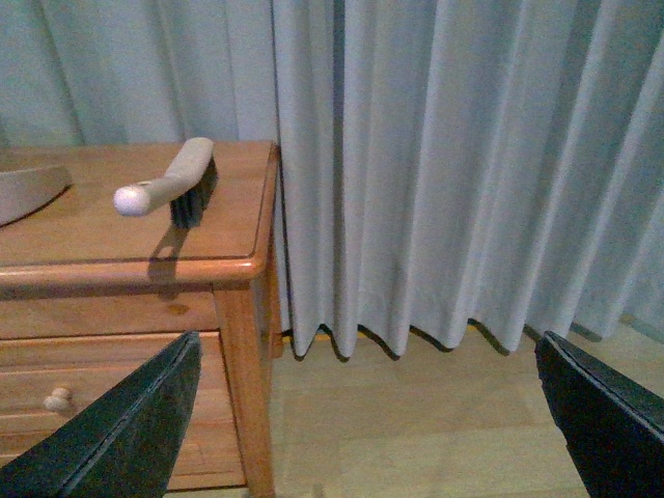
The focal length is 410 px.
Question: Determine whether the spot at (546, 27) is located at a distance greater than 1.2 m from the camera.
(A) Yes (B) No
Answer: B

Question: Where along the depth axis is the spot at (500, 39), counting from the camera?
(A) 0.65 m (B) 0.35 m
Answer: A

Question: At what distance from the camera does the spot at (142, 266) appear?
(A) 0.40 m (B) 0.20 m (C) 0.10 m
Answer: A

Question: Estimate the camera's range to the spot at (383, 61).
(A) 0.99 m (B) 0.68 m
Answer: B

